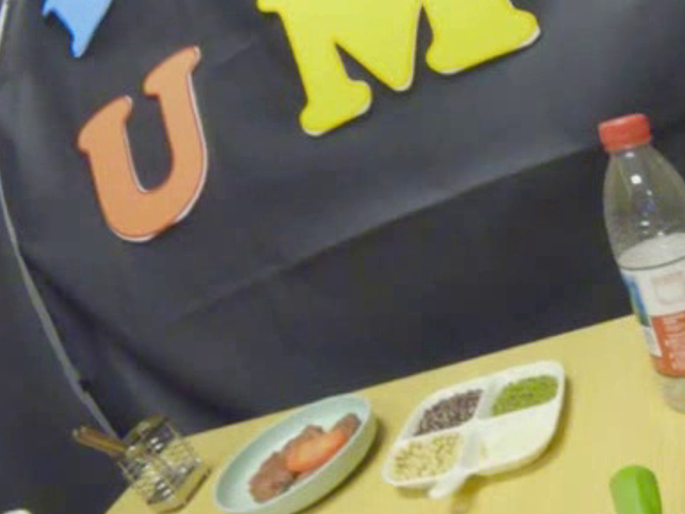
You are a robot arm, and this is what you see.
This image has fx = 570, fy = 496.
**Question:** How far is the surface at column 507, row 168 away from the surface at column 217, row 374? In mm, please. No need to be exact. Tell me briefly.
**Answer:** Around 633 millimeters, point to point.

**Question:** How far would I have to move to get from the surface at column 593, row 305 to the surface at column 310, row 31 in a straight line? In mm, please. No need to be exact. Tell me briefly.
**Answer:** ~622 millimeters

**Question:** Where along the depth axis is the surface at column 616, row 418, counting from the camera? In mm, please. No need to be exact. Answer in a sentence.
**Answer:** It's roughly 379 millimeters from the lens.

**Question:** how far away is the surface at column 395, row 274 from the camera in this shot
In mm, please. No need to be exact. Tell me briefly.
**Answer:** Estimated at 811 millimeters.

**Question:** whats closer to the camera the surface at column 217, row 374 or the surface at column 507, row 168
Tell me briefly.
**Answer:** The surface at column 507, row 168.

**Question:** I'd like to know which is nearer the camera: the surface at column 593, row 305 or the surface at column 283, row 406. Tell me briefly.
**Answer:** Looks like the surface at column 593, row 305.

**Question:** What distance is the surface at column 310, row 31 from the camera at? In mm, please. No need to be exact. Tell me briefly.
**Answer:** 800 millimeters from the camera.

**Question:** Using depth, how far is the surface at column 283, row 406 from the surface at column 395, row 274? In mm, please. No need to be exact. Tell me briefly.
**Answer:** roughly 345 millimeters

